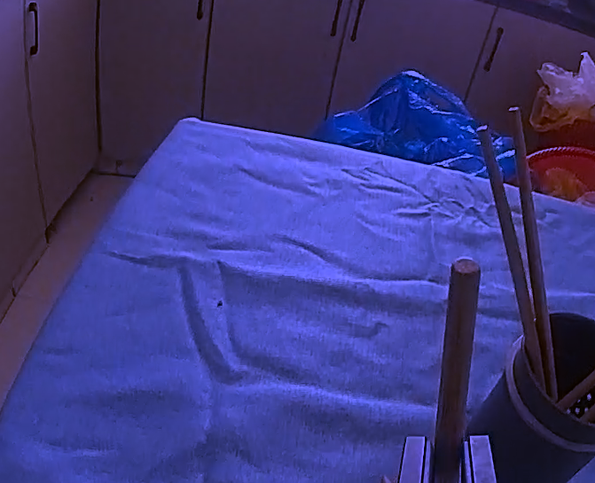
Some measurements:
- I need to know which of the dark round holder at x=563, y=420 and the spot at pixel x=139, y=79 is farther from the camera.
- the spot at pixel x=139, y=79
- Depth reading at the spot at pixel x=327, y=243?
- 0.47 m
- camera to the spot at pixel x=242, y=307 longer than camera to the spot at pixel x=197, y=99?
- no
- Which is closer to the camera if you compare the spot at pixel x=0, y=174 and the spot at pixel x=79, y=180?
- the spot at pixel x=0, y=174
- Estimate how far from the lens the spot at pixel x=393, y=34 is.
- 1.36 m
